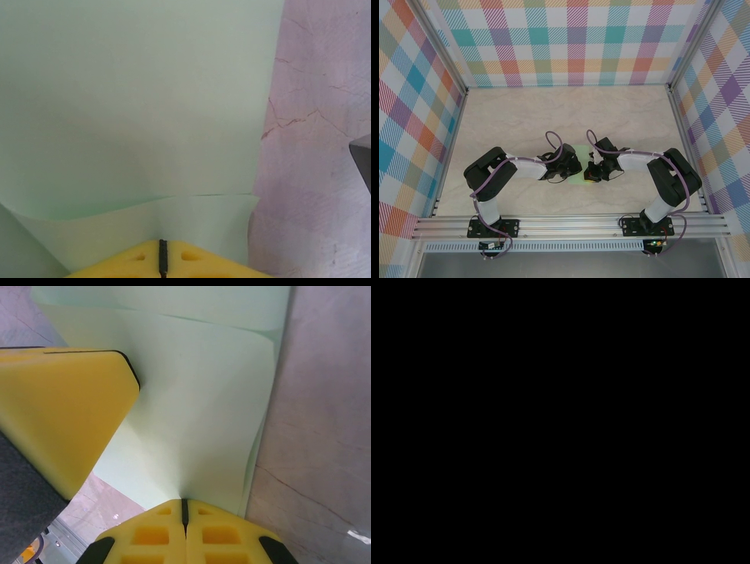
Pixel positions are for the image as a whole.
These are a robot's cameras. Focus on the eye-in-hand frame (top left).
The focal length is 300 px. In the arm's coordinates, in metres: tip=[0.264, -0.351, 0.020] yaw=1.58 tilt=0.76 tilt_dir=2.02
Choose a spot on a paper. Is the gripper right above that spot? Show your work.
Paper: at (134, 88)
Spot straight below the gripper: (157, 253)
Offset right in the picture ≈ -0.009 m
Offset up in the picture ≈ 0.051 m
Picture right, in the arm's axes = (cos(yaw), sin(yaw)) = (cos(1.58), sin(1.58)) = (-0.009, 1.000)
Picture up, in the arm's axes = (-sin(yaw), cos(yaw)) = (-1.000, -0.009)
Move = offset right × picture right + offset up × picture up = -0.009 × (-0.009, 1.000) + 0.051 × (-1.000, -0.009) = (-0.051, -0.009) m
New position = tip + move = (0.264, -0.351) + (-0.051, -0.009) = (0.213, -0.360) m
Length of the move = √((-0.051)² + (-0.009)²) = 0.052 m
Lined up (within 0.02 m)? 0.052 ≥ 0.02, so no
